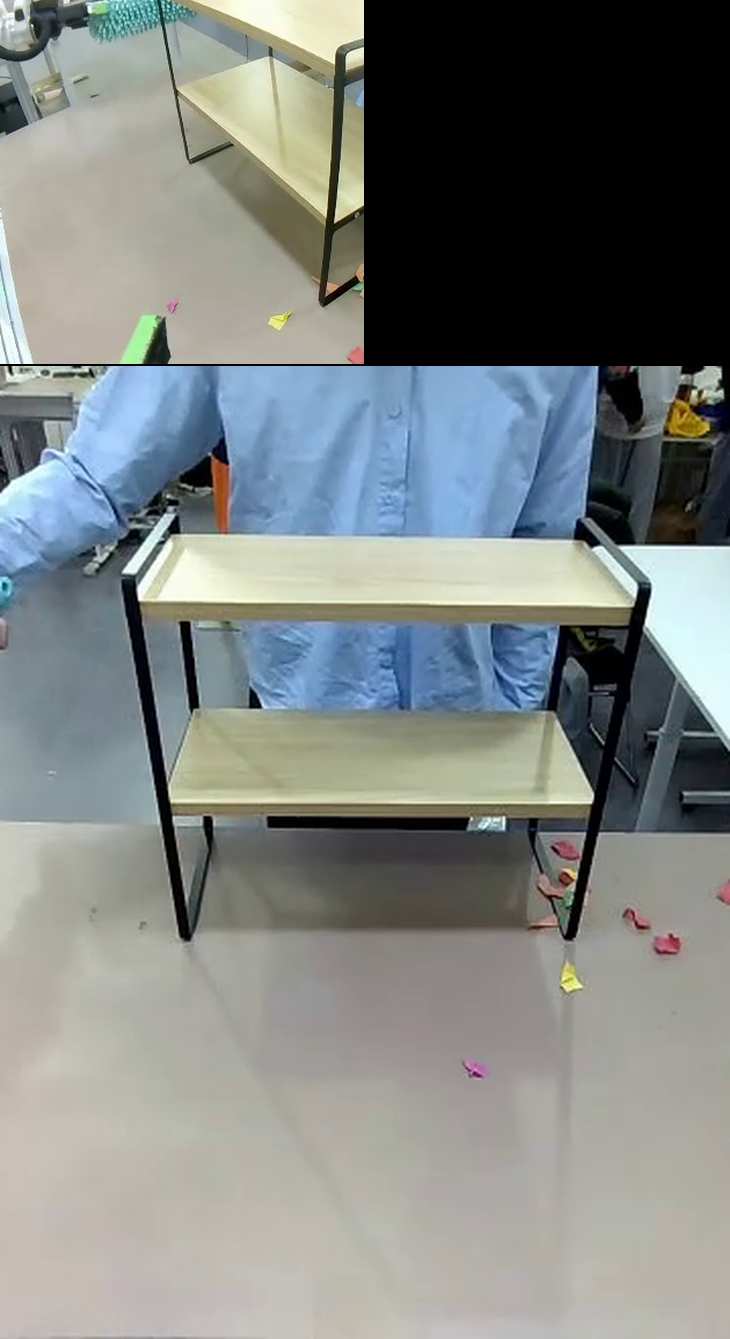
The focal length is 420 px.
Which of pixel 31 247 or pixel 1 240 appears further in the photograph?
pixel 1 240

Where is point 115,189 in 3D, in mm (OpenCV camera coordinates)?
(-129, 14, 798)

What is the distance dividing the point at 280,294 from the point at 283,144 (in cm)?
20.9

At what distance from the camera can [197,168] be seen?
0.80m

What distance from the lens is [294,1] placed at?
1.543 feet

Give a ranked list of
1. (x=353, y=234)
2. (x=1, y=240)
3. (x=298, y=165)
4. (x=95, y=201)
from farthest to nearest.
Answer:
(x=1, y=240), (x=95, y=201), (x=353, y=234), (x=298, y=165)

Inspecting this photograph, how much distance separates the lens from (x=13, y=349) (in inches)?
28.44

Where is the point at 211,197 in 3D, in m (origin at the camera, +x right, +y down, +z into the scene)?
(0.051, 0.027, 0.732)

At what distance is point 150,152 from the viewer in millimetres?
867

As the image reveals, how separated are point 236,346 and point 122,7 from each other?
0.74 m

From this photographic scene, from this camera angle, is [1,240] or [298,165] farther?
[1,240]

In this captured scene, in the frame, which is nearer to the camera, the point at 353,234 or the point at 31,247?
the point at 353,234

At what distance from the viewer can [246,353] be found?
0.50m

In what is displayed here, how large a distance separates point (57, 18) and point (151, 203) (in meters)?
0.47

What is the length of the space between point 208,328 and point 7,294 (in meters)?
0.51

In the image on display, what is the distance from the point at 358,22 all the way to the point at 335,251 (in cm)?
34.5

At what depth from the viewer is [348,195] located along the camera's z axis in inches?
17.86

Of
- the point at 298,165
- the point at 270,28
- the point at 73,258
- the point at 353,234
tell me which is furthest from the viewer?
the point at 73,258

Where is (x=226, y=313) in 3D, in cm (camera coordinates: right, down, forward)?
(5.8, 18.0, 55.0)

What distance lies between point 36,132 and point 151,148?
0.35m

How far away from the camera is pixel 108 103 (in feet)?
3.49

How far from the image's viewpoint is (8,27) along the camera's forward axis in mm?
819

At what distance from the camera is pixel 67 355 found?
543 millimetres
